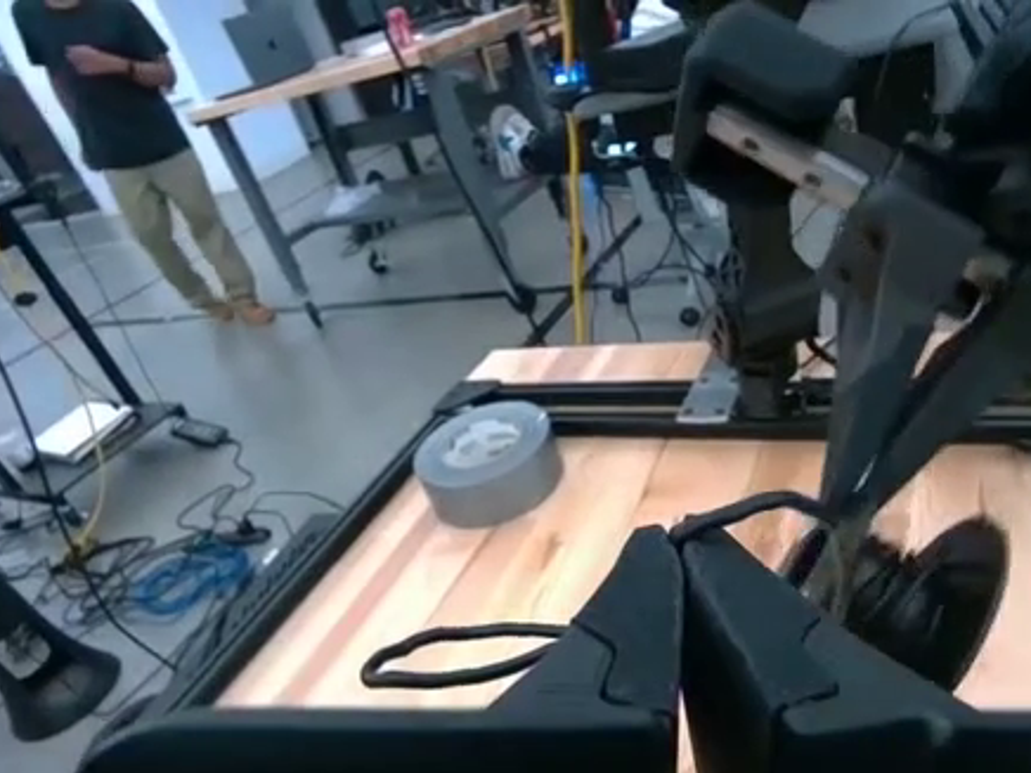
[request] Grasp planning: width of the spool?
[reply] 12.4 centimetres
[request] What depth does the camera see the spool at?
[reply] 71.2 centimetres
